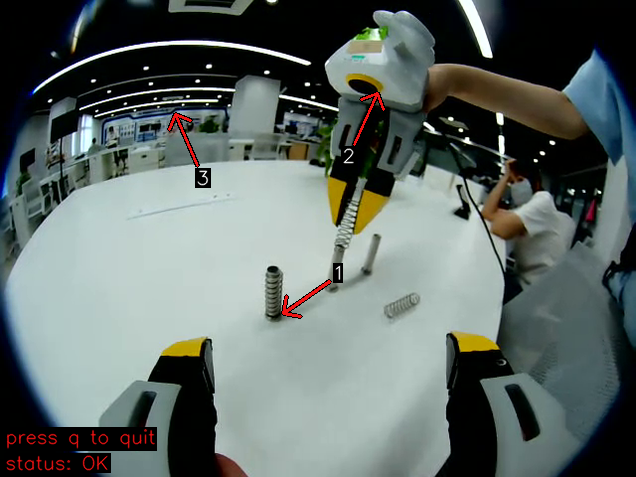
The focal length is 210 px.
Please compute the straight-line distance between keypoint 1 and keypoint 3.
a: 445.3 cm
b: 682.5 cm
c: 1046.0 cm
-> b
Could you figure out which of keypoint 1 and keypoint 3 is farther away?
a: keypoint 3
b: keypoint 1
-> a
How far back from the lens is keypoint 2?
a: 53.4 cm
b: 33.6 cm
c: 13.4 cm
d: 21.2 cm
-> c
